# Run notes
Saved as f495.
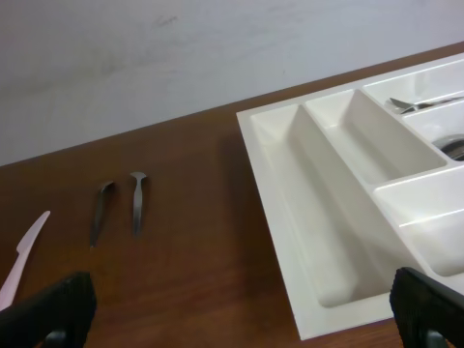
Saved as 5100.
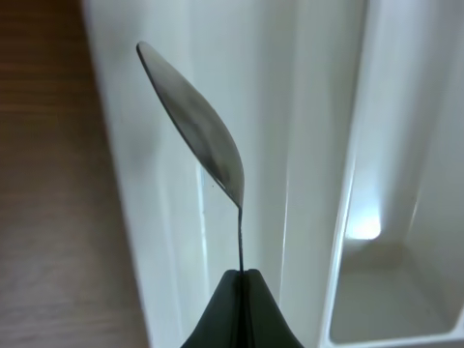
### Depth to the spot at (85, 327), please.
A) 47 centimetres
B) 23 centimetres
B

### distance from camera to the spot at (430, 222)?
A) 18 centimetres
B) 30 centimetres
A

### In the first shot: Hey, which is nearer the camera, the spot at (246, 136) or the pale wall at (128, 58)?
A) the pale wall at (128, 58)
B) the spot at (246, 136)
B

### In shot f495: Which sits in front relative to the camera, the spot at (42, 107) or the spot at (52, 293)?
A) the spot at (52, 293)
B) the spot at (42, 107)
A

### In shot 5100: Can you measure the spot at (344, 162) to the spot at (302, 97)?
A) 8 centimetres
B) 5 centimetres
B

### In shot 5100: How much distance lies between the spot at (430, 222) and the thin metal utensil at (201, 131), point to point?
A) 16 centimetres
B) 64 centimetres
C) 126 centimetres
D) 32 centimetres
A

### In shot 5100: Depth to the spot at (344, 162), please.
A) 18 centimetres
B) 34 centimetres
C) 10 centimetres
A

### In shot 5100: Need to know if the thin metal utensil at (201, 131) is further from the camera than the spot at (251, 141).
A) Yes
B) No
B

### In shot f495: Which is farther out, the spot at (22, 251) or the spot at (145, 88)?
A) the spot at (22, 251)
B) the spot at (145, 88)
B

